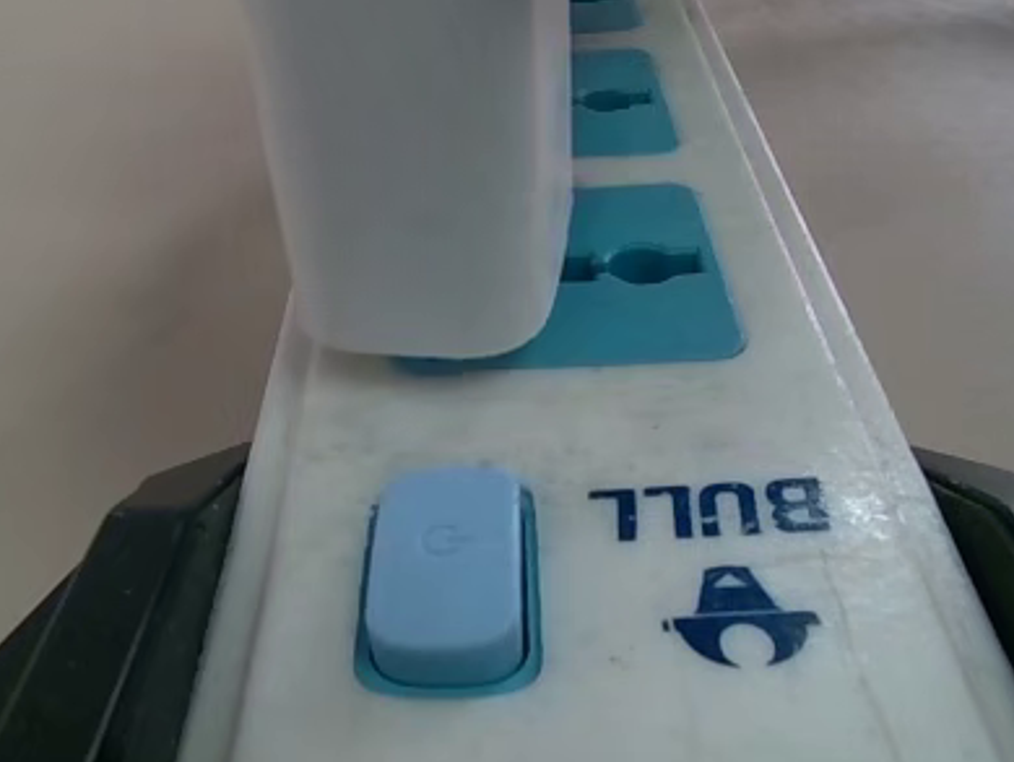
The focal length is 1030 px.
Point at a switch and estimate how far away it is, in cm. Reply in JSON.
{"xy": [448, 581], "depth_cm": 7.1}
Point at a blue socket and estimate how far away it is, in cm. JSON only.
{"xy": [635, 269], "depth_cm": 10.9}
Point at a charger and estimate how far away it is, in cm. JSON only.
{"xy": [383, 63], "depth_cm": 7.2}
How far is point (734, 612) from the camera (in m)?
0.071
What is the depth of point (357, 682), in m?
0.068
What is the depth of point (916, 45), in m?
0.229
